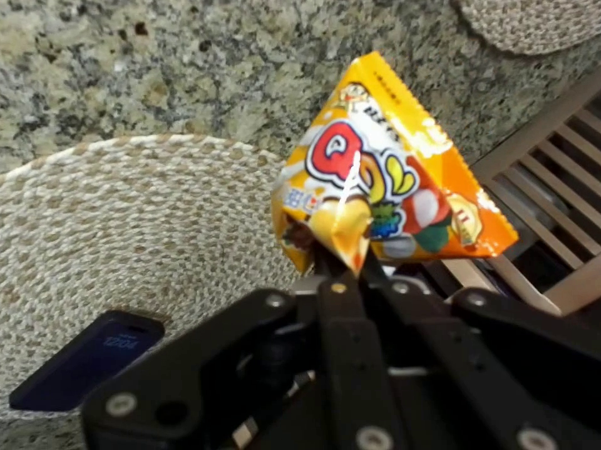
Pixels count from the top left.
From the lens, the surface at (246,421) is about eleven centimetres away.
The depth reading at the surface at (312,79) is thirty-three centimetres.
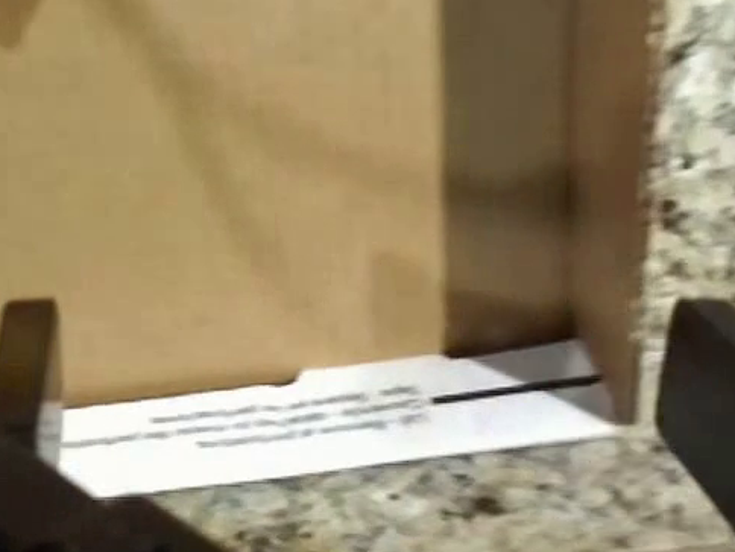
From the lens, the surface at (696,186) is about thirty-two centimetres away.
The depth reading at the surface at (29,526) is ten centimetres.
